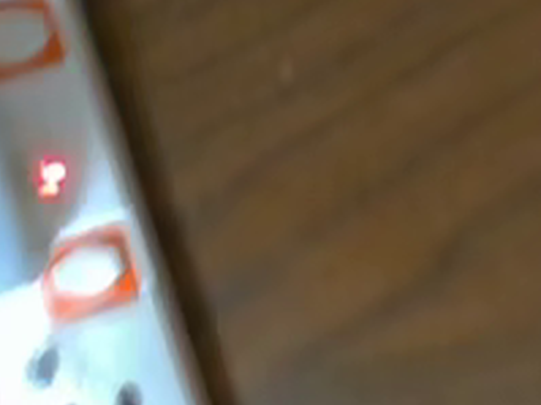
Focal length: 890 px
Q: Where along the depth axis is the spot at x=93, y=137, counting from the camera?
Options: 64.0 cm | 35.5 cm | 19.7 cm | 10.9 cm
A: 19.7 cm
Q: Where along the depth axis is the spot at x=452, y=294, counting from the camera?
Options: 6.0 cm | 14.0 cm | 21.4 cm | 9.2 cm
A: 21.4 cm
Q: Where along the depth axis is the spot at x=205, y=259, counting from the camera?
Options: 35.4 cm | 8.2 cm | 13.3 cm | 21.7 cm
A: 21.7 cm
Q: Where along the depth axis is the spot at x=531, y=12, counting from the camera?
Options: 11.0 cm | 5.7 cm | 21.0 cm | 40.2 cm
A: 21.0 cm
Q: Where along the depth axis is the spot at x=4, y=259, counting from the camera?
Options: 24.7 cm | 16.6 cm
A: 16.6 cm
